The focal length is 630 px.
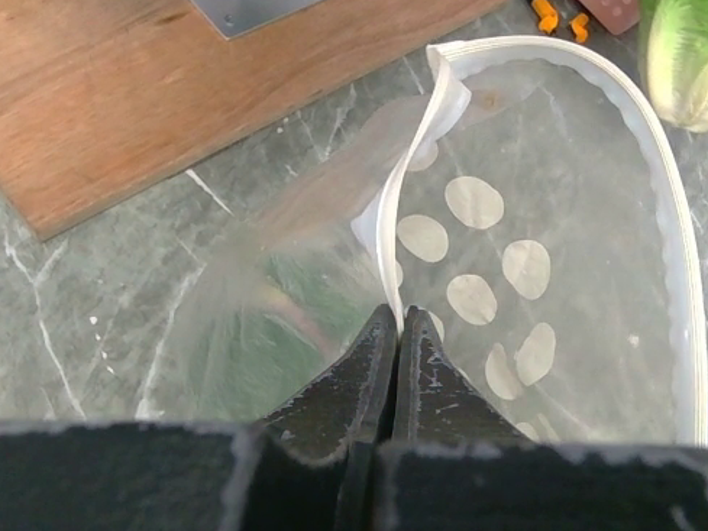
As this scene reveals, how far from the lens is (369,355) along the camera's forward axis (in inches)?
4.29

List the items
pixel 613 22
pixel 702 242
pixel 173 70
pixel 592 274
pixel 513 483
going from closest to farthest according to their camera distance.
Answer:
pixel 513 483
pixel 592 274
pixel 173 70
pixel 702 242
pixel 613 22

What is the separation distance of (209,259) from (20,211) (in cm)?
10.1

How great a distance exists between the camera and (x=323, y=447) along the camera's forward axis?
7.2 cm

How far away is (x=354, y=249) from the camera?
0.163 m

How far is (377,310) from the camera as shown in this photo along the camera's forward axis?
0.140 meters

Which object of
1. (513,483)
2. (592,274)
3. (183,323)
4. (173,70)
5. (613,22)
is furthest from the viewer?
(613,22)

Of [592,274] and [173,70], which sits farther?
[173,70]

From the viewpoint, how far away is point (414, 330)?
0.124 metres

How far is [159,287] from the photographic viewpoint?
377 mm

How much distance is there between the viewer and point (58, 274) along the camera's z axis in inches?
14.35

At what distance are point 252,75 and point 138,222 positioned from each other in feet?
0.425

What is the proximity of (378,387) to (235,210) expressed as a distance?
0.327 meters

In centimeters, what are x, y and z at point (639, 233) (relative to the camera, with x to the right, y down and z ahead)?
(10.3, -1.1, 21.5)

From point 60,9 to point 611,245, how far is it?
37.4cm

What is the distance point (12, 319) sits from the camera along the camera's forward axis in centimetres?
34.9

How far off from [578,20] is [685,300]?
0.457 metres

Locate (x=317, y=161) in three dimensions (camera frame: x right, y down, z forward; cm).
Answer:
(-2.4, -7.3, 44.2)

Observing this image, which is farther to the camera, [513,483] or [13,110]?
[13,110]

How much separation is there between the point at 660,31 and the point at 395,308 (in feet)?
1.229

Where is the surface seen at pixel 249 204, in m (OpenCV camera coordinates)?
(-0.065, -0.039, 0.412)

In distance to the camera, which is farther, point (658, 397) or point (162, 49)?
point (162, 49)

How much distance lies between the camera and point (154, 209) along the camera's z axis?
0.394 meters
